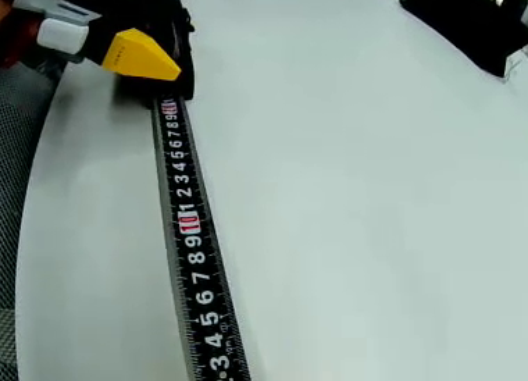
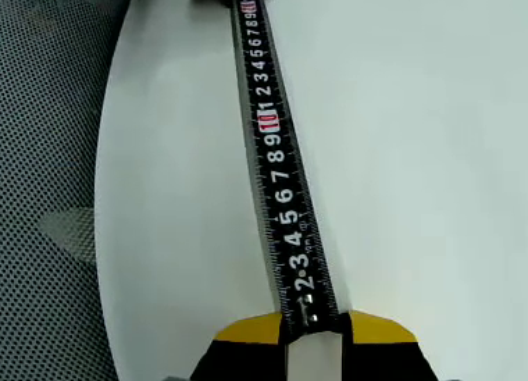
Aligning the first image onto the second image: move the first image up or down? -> up
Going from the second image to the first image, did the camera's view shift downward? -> no
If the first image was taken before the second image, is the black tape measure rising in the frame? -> yes
